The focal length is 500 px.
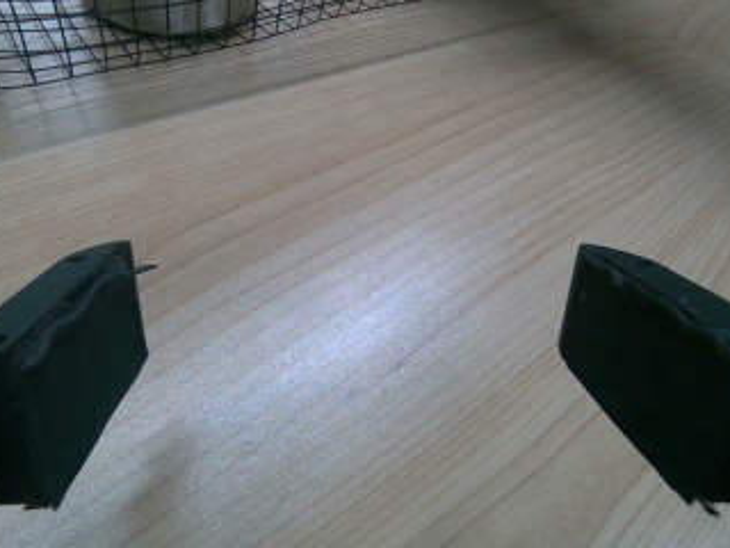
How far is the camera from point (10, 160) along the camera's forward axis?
0.523ft

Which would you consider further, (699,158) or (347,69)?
(699,158)

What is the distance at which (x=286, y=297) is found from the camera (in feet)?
0.51

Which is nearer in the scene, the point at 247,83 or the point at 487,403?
the point at 487,403

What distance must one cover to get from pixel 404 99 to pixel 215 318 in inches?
5.51

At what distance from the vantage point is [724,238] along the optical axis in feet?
0.73

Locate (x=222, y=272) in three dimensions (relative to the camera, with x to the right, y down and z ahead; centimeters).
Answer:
(-4.6, 0.0, 15.4)

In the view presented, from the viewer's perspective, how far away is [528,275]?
0.18 meters

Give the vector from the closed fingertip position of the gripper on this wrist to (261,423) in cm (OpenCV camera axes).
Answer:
(-2.8, 3.8, 1.9)

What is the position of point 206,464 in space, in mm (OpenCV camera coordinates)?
(-40, 48, 122)

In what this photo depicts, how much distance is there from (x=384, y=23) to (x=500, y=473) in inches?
8.94

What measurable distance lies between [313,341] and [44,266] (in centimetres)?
8.4

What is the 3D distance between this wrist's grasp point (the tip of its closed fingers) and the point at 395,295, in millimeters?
54

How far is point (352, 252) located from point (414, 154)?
2.42 inches

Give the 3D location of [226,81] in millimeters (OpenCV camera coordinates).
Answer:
(-60, -83, 209)

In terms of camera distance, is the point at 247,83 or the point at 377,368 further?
the point at 247,83

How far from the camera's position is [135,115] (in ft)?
0.61

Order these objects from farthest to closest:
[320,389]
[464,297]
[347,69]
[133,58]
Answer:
[347,69]
[133,58]
[464,297]
[320,389]

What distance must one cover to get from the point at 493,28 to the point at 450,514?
0.26 metres

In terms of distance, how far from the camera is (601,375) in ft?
0.31

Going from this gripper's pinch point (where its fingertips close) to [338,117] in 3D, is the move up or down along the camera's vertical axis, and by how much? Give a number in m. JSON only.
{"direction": "up", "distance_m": 0.069}

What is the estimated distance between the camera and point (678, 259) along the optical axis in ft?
0.68

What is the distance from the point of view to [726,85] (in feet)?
1.01

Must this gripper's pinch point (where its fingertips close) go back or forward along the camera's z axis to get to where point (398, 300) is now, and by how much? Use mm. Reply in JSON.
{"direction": "forward", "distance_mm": 52}

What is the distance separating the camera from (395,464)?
13.3 centimetres

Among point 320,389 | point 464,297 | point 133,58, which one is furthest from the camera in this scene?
point 133,58

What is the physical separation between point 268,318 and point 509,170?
0.13 meters
